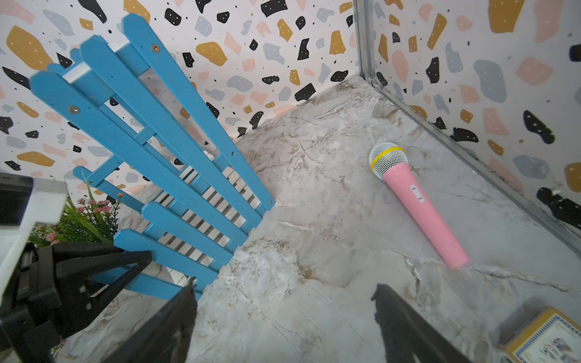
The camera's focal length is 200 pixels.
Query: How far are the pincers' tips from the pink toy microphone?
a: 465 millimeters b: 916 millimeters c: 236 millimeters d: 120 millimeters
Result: c
